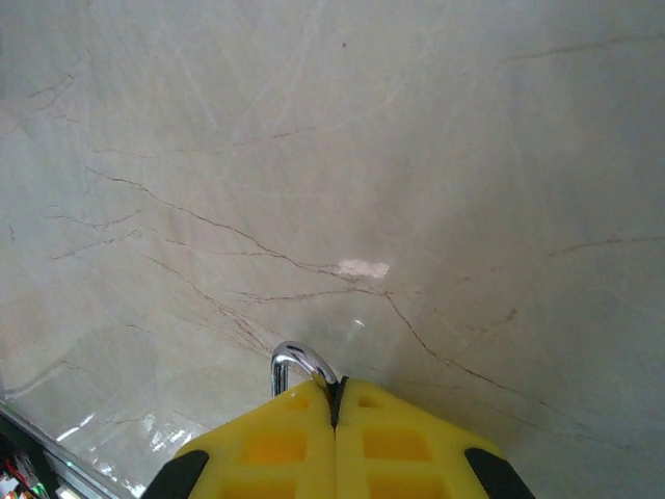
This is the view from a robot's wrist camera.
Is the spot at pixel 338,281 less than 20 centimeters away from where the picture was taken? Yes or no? Yes.
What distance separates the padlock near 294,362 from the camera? The camera is 10.2 centimeters from the padlock near 294,362.
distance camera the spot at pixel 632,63 The depth is 5.0 centimeters.
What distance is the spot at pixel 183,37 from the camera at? The spot at pixel 183,37 sits about 8.7 centimeters away.
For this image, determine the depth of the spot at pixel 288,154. The camera is 8.3 centimeters from the spot at pixel 288,154.
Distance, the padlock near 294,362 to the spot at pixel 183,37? My estimate is 7.8 centimeters.
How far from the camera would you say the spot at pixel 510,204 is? Looks like 6.3 centimeters.
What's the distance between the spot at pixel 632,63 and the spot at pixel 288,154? Just about 5.7 centimeters.
